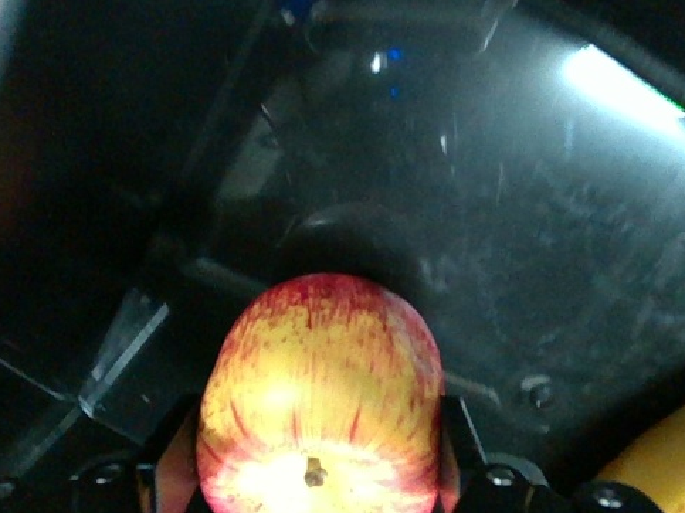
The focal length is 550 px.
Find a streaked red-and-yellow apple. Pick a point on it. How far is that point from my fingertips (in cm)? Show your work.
Where the fingertips would meet: at (319, 439), depth ≈ 16.4 cm
Streaked red-and-yellow apple: at (321, 418), depth ≈ 12.9 cm
Forward = object depth - fingertip depth = 12.9 - 16.4 = -3.5 cm
Right of the fingertips ≈ 0.3 cm
Down from the fingertips ≈ -1.8 cm
Distance = √(forward² + right² + down²) = √((-3.5)² + 0.3² + (-1.8)²) = 3.9 cm
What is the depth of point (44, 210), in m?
0.115
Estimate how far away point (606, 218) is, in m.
0.178
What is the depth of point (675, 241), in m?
0.178
